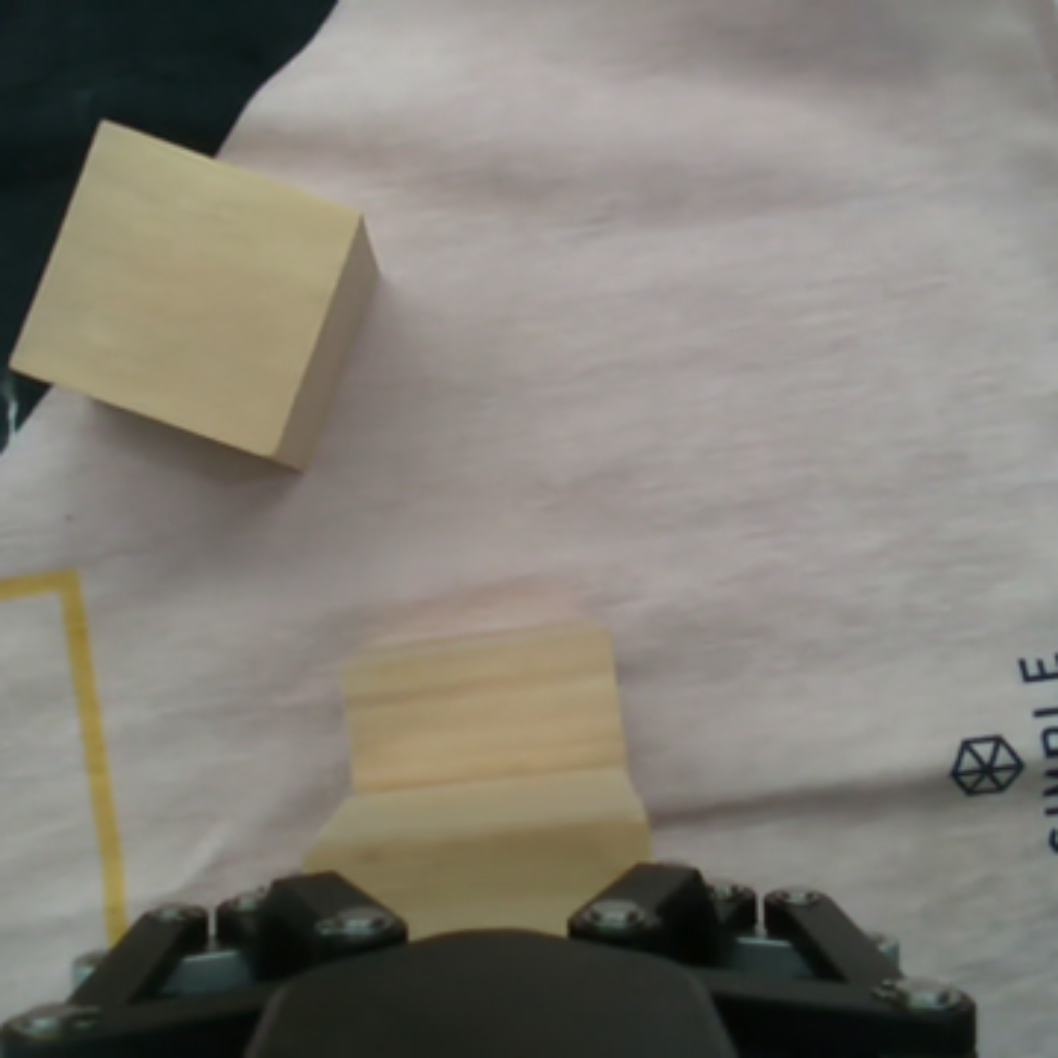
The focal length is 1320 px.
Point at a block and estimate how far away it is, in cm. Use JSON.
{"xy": [213, 268], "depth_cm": 29.1}
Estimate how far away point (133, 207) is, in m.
0.291
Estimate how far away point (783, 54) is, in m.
0.353
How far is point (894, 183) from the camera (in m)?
0.352
